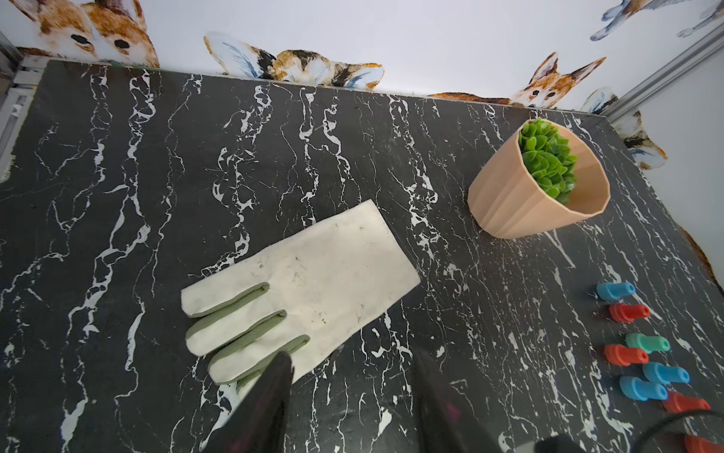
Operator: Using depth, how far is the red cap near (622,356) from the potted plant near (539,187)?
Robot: approx 27.9 cm
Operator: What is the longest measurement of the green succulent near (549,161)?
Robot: Looks like 9.8 cm.
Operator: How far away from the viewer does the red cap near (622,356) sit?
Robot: It's 35.5 cm away.
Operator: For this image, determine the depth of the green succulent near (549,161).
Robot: 30.8 cm, roughly.
